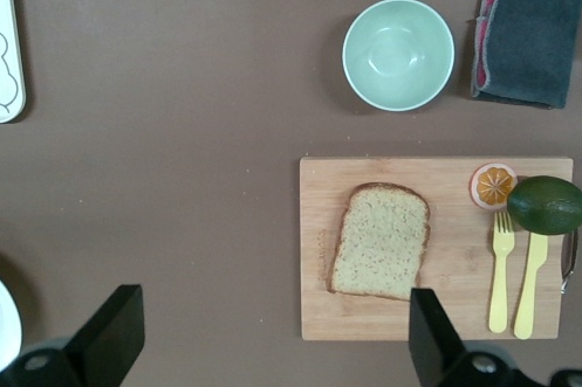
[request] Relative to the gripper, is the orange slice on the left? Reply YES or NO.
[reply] NO
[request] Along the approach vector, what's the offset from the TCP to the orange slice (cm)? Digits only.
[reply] 37.3
